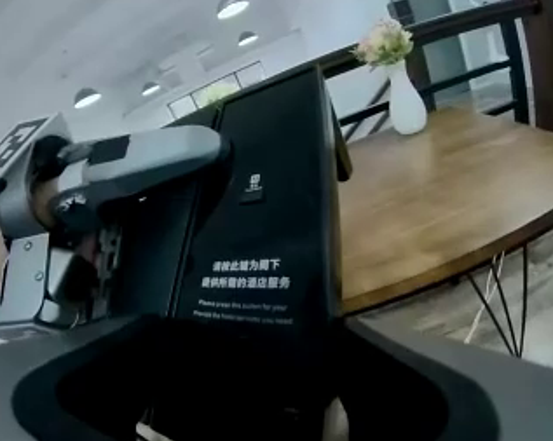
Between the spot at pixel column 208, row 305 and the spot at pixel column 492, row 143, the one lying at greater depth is the spot at pixel column 492, row 143.
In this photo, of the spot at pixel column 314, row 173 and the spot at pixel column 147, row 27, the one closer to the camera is the spot at pixel column 314, row 173.
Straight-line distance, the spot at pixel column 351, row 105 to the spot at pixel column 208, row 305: 277cm.
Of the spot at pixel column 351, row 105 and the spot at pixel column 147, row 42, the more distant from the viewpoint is the spot at pixel column 147, row 42.
